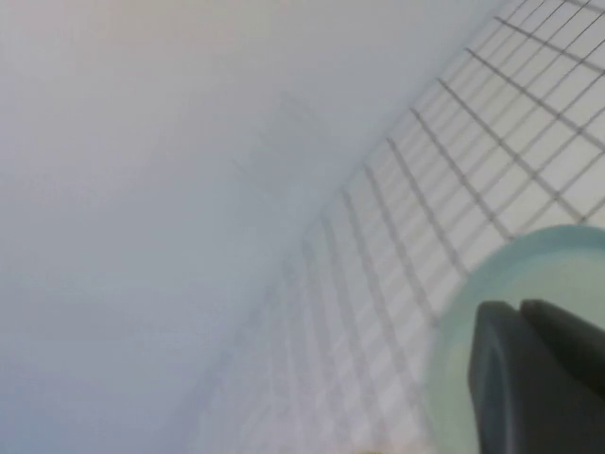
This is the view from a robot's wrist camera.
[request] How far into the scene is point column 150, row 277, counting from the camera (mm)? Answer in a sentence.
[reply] Point column 150, row 277 appears at a camera distance of 852mm.
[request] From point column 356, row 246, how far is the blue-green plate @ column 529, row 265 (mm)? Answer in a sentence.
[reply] The segment joining point column 356, row 246 and the blue-green plate @ column 529, row 265 has a length of 333mm.
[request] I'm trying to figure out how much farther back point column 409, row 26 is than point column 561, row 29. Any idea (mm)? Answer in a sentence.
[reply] The range offset of point column 409, row 26 beyond point column 561, row 29 is 138mm.
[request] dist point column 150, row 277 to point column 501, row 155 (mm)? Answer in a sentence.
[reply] The segment joining point column 150, row 277 and point column 501, row 155 has a length of 527mm.
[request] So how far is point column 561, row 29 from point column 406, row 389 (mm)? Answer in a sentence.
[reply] Going straight from point column 561, row 29 to point column 406, row 389 covers 405mm.
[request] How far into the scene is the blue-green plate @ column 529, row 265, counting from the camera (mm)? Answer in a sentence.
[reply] Looking through the camera, the blue-green plate @ column 529, row 265 is about 431mm away.
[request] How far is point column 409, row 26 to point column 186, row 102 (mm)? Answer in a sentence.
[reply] Measured in 3D, the distance from point column 409, row 26 to point column 186, row 102 is 304mm.
